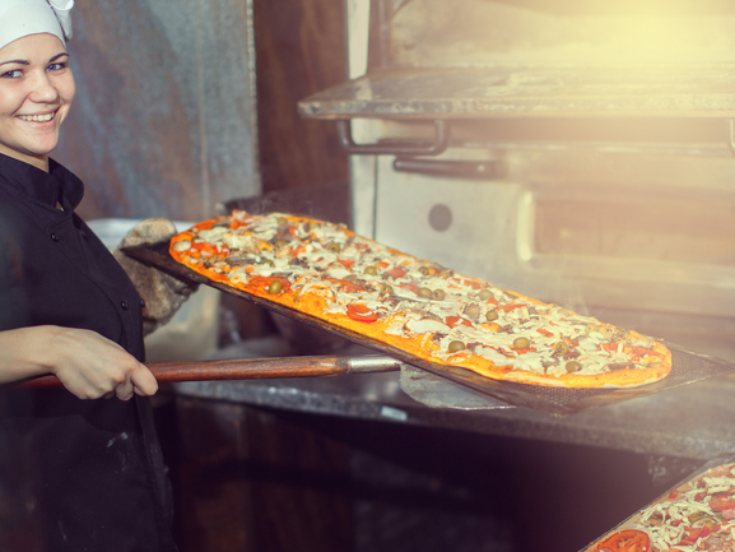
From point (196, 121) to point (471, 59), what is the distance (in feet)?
2.65

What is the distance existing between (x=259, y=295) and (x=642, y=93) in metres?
0.91

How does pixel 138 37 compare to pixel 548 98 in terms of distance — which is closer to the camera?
pixel 548 98

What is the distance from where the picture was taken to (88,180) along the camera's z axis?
126 inches

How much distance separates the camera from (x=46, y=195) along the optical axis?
1914 mm

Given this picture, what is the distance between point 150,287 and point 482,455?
3.67 feet

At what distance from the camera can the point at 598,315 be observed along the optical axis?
2.65 m

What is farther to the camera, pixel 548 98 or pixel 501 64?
pixel 501 64

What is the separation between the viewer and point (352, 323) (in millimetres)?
2219

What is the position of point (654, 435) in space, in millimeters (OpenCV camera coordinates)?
(612, 340, 2256)

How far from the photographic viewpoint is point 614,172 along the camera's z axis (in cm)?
257

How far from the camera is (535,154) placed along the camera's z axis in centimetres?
267

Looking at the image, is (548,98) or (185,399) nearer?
(548,98)

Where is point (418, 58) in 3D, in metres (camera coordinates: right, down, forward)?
(0.14, -0.58, 2.86)

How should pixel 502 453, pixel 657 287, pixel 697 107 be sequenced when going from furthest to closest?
1. pixel 502 453
2. pixel 657 287
3. pixel 697 107

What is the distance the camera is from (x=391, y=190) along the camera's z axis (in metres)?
2.91

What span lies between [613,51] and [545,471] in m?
1.15

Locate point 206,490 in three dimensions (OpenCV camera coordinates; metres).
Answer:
(-0.43, 0.57, 2.84)

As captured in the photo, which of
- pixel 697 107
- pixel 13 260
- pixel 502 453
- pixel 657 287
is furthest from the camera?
pixel 502 453

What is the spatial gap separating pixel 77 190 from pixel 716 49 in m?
1.49

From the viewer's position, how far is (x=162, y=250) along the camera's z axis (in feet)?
8.07

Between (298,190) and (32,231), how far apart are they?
1213 mm

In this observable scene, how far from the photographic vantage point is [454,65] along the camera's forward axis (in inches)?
110
